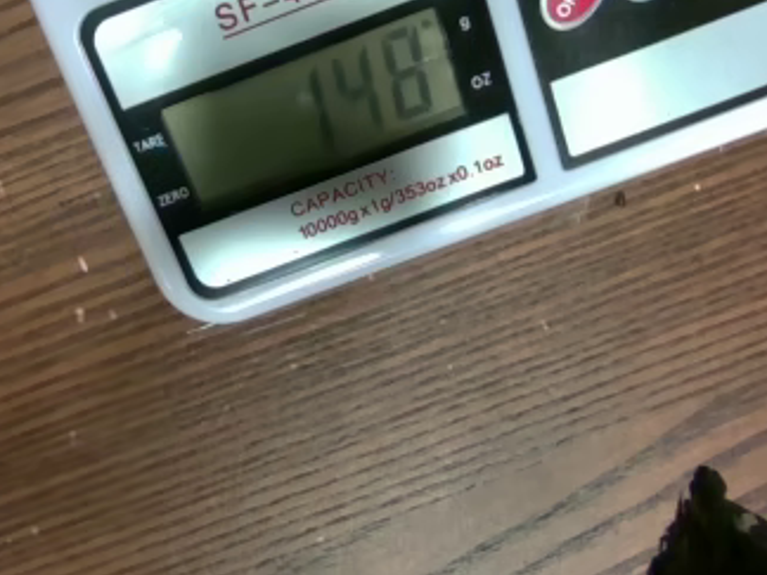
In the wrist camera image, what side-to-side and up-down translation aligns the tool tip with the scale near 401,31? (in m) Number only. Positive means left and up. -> -0.015, +0.049
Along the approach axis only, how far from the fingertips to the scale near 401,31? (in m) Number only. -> 0.068
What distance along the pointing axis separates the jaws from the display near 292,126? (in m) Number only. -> 0.065
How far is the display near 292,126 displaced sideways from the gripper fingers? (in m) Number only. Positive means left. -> +0.004
